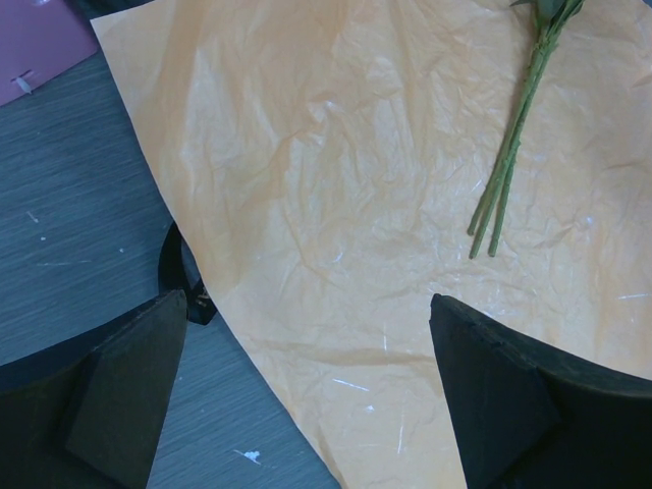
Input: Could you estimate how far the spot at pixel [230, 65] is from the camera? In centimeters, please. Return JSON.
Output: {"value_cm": 26.4}
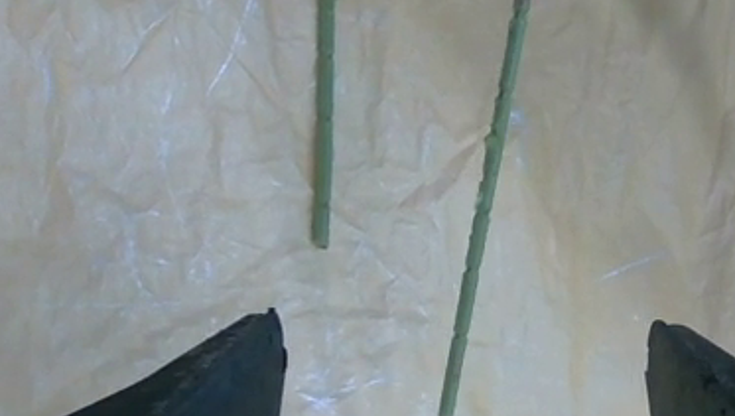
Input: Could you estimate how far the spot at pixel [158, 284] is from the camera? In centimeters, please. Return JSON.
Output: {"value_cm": 27.9}
